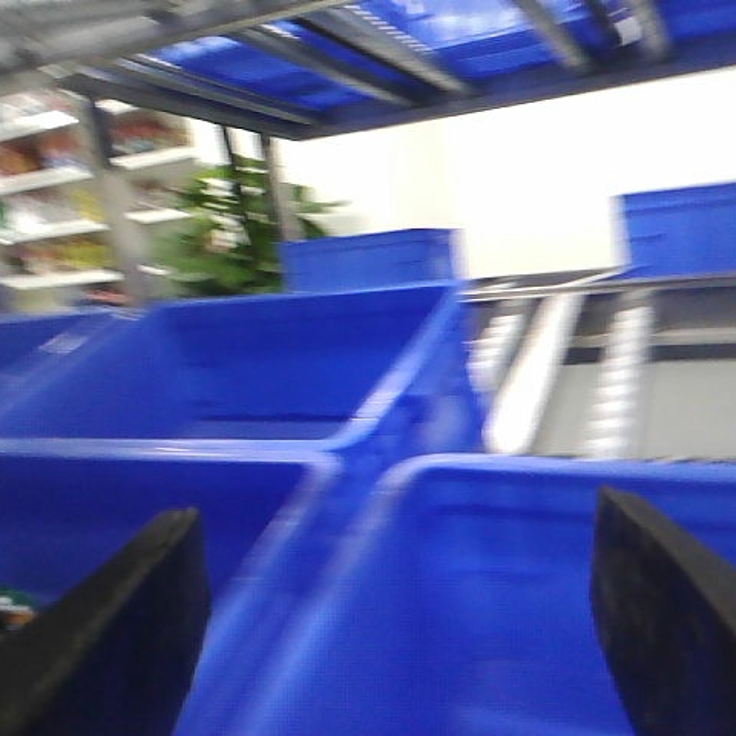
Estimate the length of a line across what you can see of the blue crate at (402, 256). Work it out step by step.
Real size ≈ 47.0 cm
Opposite edges: (284, 269), (452, 252)
Size in pixels = √((452 - 284)² + (269 - 252)²) = 169 px
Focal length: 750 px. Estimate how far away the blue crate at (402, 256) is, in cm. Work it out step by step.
Depth = focal length × real size / size in pixels = 750 × 47.0 / 169 = 208.6 cm
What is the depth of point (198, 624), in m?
0.112
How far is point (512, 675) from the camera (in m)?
0.504
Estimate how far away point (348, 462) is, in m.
0.516
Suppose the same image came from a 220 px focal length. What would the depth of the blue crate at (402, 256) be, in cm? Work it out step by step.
Depth = focal length × real size / size in pixels = 220 × 47.0 / 169 = 61.2 cm
